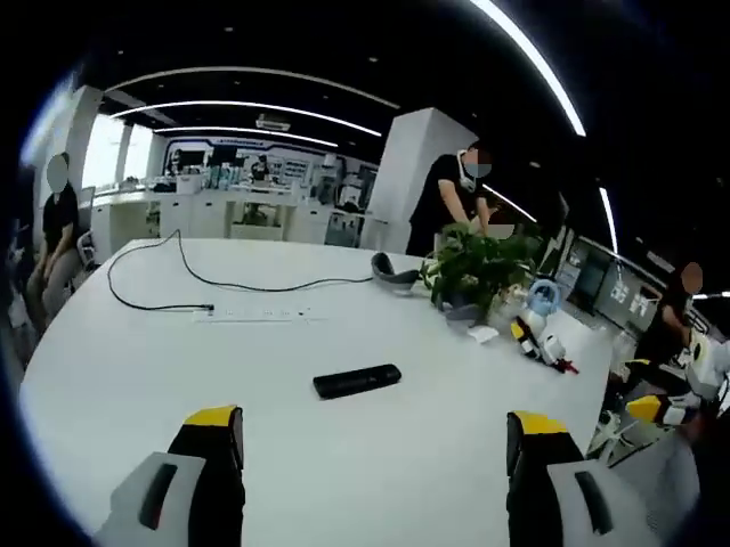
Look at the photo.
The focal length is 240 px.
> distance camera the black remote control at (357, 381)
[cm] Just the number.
35.9
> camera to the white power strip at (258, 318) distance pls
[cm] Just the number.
45.1
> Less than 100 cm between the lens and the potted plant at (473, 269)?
yes
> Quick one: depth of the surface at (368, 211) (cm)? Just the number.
294.6
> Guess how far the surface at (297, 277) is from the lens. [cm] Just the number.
68.7
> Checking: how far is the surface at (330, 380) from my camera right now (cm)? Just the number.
34.4
